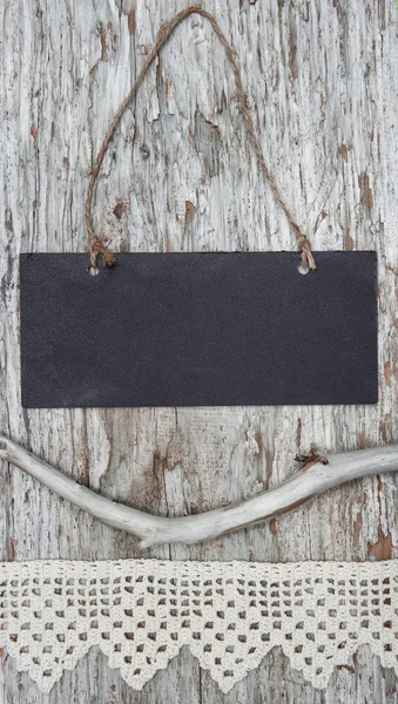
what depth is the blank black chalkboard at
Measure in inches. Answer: 20.3
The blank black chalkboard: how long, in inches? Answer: 7.8
